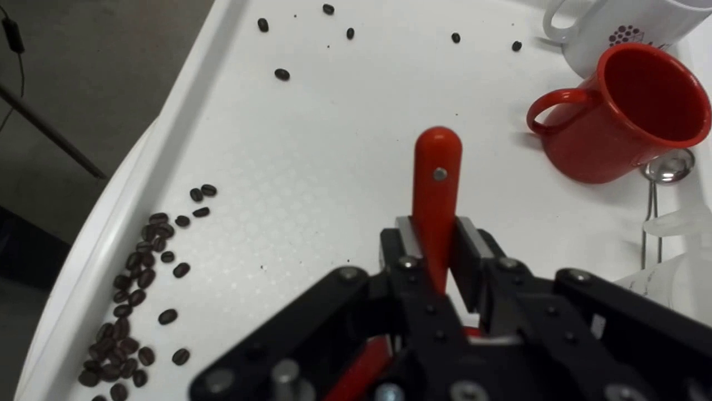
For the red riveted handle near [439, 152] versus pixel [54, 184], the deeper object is pixel [54, 184].
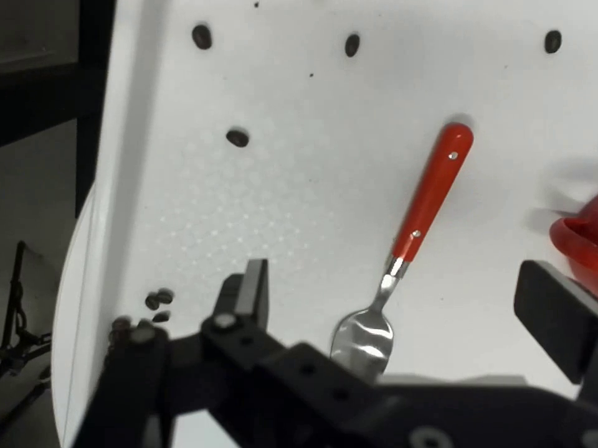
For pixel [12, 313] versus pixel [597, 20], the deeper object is pixel [12, 313].
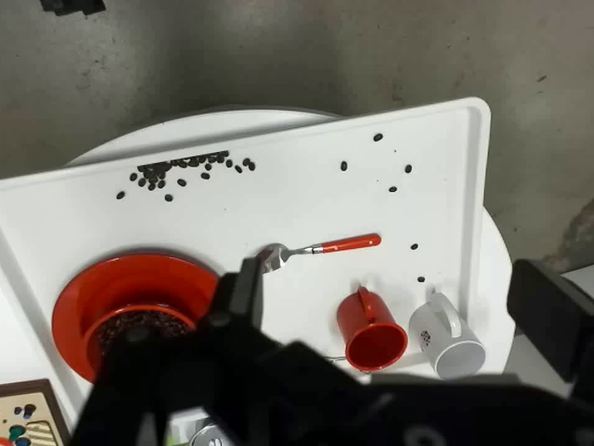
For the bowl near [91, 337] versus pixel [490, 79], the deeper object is pixel [490, 79].
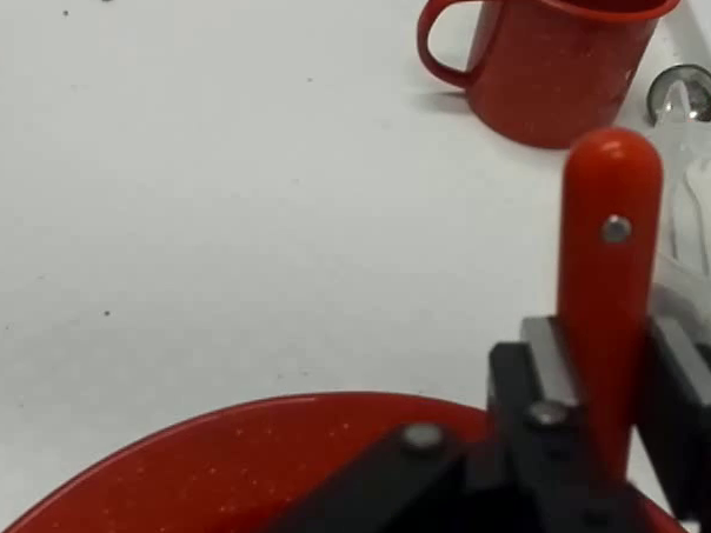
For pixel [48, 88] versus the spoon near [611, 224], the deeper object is pixel [48, 88].
